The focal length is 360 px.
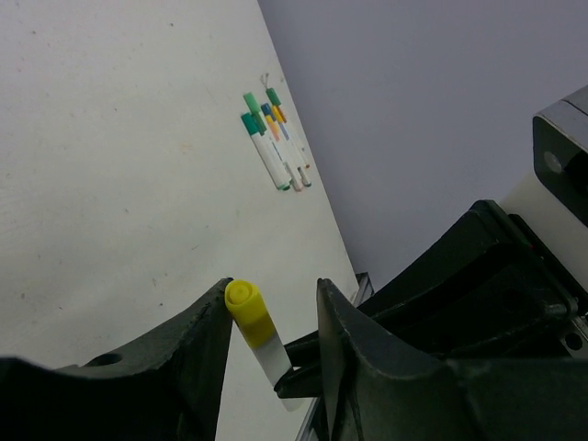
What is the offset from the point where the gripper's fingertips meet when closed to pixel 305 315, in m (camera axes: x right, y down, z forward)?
(0.017, 0.114, 0.387)

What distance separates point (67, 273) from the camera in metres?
0.249

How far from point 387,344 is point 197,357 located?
0.043 metres

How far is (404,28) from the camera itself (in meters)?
0.618

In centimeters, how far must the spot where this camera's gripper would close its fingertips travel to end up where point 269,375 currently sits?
4.9

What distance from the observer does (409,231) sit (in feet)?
2.432

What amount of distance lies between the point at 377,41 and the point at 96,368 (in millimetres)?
698

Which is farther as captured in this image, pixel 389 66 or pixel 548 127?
pixel 389 66

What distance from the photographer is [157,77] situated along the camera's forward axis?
371mm

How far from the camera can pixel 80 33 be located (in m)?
0.301

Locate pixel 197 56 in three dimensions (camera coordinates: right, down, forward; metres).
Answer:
(-0.127, -0.207, 0.442)

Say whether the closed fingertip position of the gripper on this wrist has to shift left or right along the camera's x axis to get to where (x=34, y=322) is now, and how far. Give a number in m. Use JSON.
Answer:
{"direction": "left", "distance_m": 0.160}

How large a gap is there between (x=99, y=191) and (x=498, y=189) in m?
0.642

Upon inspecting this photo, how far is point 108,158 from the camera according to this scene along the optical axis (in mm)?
299

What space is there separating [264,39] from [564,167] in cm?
60.2

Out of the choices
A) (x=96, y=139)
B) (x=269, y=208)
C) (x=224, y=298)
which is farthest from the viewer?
(x=269, y=208)

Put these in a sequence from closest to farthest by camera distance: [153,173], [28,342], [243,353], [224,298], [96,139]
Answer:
[224,298]
[28,342]
[96,139]
[153,173]
[243,353]

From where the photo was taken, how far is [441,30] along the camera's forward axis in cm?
60.0

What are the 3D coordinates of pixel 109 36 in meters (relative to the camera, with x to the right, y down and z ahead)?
(-0.176, -0.173, 0.328)

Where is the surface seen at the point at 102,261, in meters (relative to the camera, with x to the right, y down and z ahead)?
(-0.152, 0.029, 0.273)

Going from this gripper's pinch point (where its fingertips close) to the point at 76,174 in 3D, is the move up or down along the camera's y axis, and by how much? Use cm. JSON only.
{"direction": "up", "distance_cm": 6.2}

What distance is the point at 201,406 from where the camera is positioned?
8.0 cm

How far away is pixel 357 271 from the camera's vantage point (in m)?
0.817

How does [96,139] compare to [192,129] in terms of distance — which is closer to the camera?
[96,139]

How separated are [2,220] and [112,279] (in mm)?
83

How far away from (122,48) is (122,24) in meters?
0.028

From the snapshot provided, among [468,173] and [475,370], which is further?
[468,173]
